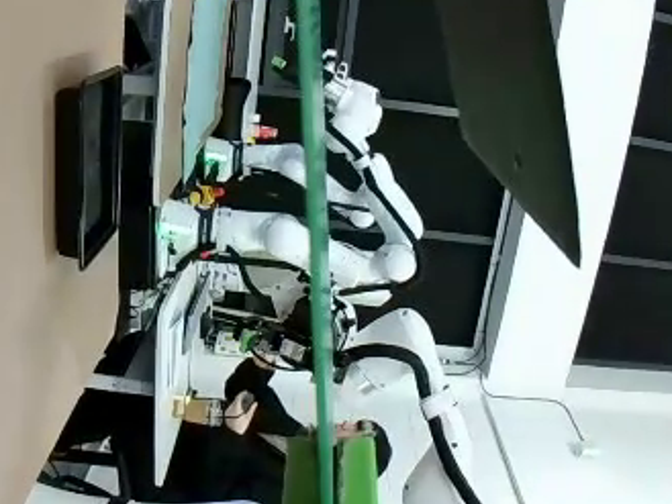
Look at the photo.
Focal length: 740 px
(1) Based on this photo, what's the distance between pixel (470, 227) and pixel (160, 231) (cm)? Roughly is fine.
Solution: 365 cm.
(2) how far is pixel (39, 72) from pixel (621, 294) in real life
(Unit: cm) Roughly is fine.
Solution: 546 cm.
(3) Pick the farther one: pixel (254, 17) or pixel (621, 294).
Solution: Pixel (621, 294).
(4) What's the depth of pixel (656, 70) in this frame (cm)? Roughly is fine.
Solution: 476 cm.
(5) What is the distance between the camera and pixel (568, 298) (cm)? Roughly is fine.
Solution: 519 cm.
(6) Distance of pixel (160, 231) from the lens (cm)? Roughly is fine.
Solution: 197 cm.
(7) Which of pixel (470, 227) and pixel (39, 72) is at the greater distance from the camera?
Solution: Pixel (470, 227).
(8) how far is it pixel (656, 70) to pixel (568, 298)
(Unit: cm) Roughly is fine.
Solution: 177 cm.
